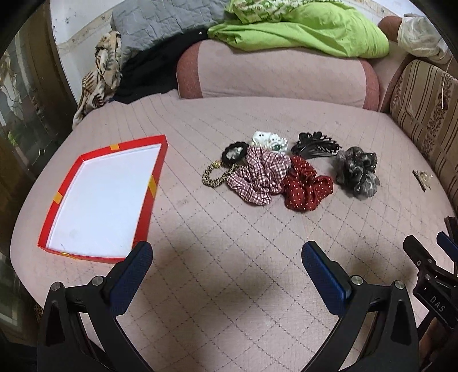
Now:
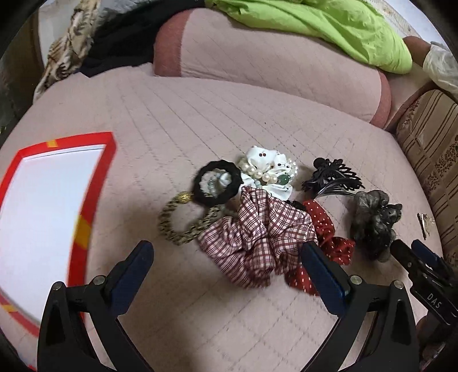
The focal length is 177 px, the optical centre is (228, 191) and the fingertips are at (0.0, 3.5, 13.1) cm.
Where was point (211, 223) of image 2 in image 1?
[233, 171]
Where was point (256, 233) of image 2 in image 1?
[256, 167]
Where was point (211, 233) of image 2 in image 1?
[234, 175]
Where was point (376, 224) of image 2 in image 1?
[350, 166]
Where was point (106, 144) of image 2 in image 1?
[161, 143]
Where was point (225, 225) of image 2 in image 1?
[240, 168]
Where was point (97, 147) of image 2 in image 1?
[154, 146]
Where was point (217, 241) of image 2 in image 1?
[237, 178]
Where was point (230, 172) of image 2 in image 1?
[242, 146]
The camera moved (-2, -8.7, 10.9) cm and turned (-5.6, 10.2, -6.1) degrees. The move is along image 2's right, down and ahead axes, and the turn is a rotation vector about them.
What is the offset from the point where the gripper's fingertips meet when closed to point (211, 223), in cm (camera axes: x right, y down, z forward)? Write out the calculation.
In image 1: (233, 171)
Lens distortion: small
Without the rotation = (233, 171) rotated by (5.6, -10.2, 6.1) degrees = (204, 152)
Shift in y = 152 − 223 = -71 px
Pixels from centre = 152 − 191 = -39 px
Depth = (focal length × move down − pixels from centre × move ahead) ÷ shift = (177 × (-8.7) − (-39) × 10.9) ÷ (-71) = (-1539.9 − (-425.1)) ÷ (-71) = -1114.8 ÷ (-71) = 15.7 cm
Right of the camera = (x − centre x) × depth ÷ focal length = (211 − 228) × 15.7 ÷ 177 = -1.5 cm
Down from the camera = (y − centre y) × depth ÷ focal length = (223 − 191) × 15.7 ÷ 177 = 2.8 cm
Offset = (right, down, depth) − fingertips = (-1.5, 2.8, 15.7) − (0.0, 3.5, 13.1) = (-1.5, -0.7, 2.6) cm
Between the fingers? no
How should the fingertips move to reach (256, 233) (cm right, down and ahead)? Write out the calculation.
In image 1: (256, 167)
Lens distortion: small
Without the rotation = (256, 167) rotated by (5.6, -10.2, 6.1) degrees = (228, 151)
Shift in y = 151 − 233 = -82 px
Pixels from centre = 151 − 191 = -40 px
Depth = (focal length × move down − pixels from centre × move ahead) ÷ shift = (177 × (-8.7) − (-40) × 10.9) ÷ (-82) = (-1539.9 − (-436)) ÷ (-82) = -1103.9 ÷ (-82) = 13.5 cm
Right of the camera = (x − centre x) × depth ÷ focal length = (256 − 228) × 13.5 ÷ 177 = 2.1 cm
Down from the camera = (y − centre y) × depth ÷ focal length = (233 − 191) × 13.5 ÷ 177 = 3.2 cm
Offset = (right, down, depth) − fingertips = (2.1, 3.2, 13.5) − (0.0, 3.5, 13.1) = (2.1, -0.3, 0.4) cm
Between the fingers? maybe
